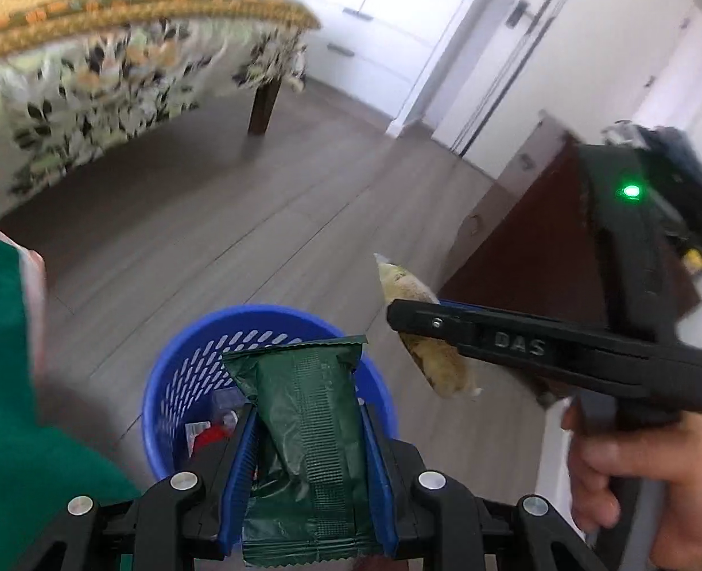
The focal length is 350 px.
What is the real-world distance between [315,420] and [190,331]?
0.26 meters

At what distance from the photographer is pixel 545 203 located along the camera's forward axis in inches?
23.38

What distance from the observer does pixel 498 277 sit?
0.73m

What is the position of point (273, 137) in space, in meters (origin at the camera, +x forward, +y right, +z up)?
(1.140, -0.256, 0.527)

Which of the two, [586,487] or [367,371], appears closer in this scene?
[586,487]

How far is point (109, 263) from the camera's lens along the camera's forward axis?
1.926ft

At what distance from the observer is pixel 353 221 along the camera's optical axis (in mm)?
994

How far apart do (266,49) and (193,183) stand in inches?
16.41

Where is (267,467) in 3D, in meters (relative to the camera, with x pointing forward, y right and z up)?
(0.095, -0.025, -0.055)

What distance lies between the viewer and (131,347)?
1.684 feet

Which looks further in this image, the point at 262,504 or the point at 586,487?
the point at 586,487

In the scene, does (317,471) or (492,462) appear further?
(492,462)

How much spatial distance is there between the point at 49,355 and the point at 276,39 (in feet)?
3.01

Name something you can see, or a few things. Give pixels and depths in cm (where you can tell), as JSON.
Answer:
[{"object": "blue perforated trash basket", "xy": [173, 389]}, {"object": "dark green snack wrapper", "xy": [305, 406], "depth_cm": 10.5}, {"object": "dark wooden cabinet", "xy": [540, 246], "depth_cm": 64.6}]

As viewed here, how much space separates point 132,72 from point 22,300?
0.52m

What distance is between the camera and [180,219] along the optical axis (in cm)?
73.8

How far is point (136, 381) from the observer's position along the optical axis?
1.584ft

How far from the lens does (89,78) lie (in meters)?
0.38
